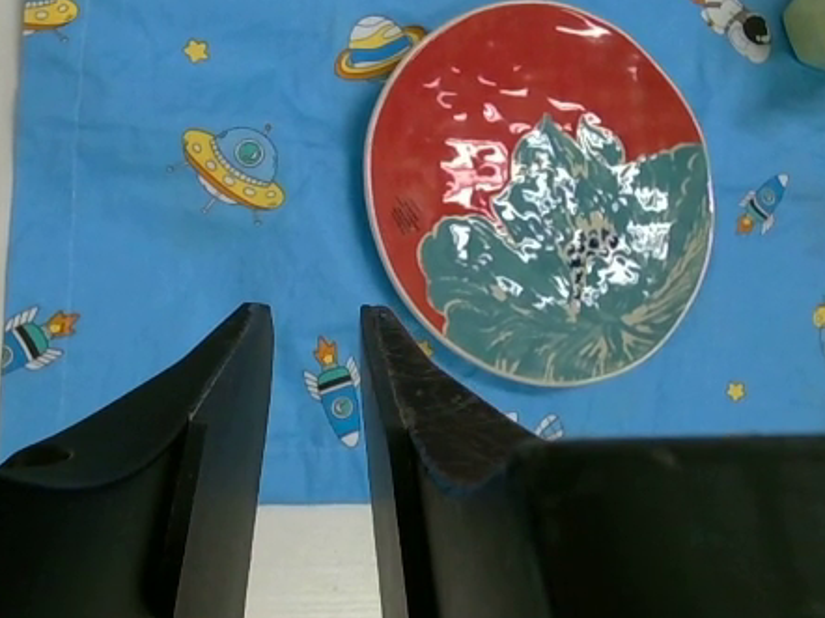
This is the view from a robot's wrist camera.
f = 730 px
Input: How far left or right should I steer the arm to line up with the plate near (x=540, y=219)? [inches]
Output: 4.7 right
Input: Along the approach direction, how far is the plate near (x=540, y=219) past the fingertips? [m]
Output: 0.185
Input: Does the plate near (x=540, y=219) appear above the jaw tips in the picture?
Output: yes
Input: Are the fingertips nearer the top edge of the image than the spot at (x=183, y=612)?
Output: yes
